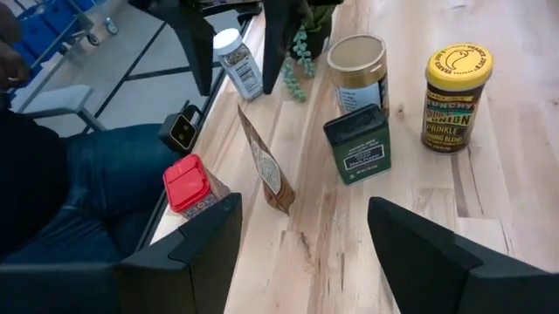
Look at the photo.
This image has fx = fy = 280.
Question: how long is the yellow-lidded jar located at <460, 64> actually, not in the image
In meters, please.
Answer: ~0.111 m.

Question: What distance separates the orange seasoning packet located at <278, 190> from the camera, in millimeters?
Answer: ~300 mm.

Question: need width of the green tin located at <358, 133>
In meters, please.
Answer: ~0.057 m.

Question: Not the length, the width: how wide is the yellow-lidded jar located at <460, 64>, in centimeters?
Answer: ~4.4 cm.

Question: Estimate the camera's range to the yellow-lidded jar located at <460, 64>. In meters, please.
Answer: ~0.235 m.

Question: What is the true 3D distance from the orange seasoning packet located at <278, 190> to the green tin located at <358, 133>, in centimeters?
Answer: ~10.1 cm.

